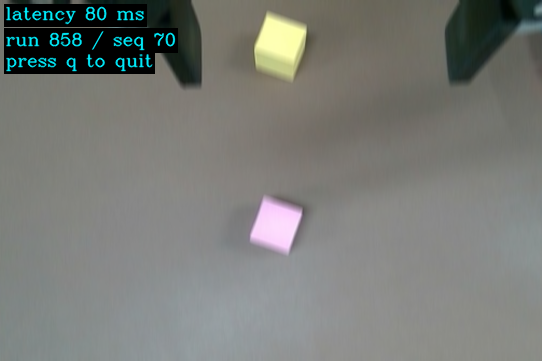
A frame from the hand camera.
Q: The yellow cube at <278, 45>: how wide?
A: 2.8 inches
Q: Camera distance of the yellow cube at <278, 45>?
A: 24.2 inches
